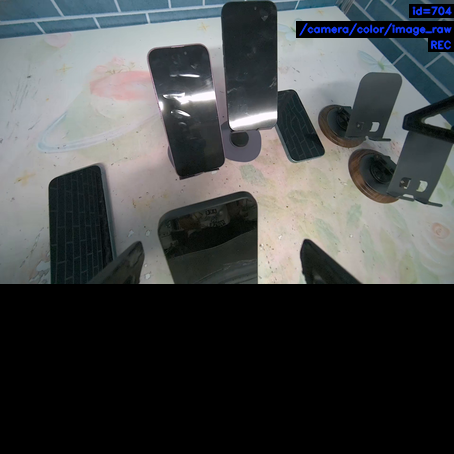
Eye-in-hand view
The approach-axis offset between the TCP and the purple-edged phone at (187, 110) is fourteen centimetres.
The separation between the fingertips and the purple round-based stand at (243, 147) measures twenty-one centimetres.
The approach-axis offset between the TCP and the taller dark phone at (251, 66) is seventeen centimetres.
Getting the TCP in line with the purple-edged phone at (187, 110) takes four centimetres left and four centimetres up.
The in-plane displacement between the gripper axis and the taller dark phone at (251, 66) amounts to four centimetres right and nine centimetres up.
